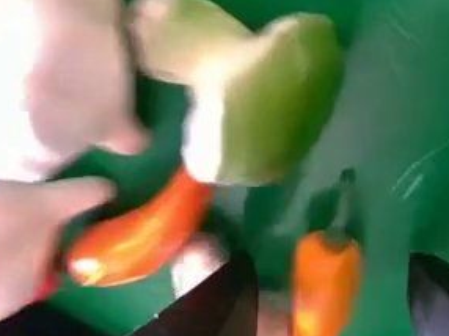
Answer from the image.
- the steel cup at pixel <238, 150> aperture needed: No steel cup visible.
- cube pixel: Cube not found.
